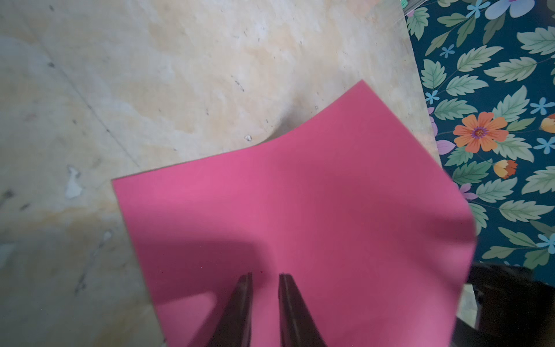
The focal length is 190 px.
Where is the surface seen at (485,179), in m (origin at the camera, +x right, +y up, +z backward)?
(0.532, -0.011, -0.471)

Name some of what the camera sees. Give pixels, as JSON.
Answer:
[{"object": "pink sheet", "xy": [300, 204]}]

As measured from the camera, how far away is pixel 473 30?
18.13 inches

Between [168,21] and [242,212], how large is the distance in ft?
0.33

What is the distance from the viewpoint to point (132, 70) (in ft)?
0.28

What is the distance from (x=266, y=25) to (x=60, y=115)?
13.7cm

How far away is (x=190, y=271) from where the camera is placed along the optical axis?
82mm

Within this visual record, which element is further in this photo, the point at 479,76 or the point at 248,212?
the point at 479,76

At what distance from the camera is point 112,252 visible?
0.07m

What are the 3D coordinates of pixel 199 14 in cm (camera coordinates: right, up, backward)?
(-4.0, 8.7, -11.2)

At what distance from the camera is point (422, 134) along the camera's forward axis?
0.38 metres

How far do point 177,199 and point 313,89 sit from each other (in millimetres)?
142

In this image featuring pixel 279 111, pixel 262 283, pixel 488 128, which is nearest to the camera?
pixel 262 283

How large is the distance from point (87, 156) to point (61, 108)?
18 mm

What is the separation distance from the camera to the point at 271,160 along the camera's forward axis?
0.12m

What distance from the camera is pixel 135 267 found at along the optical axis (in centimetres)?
7.4

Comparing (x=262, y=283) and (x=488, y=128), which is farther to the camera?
(x=488, y=128)

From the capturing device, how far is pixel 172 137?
0.297 feet
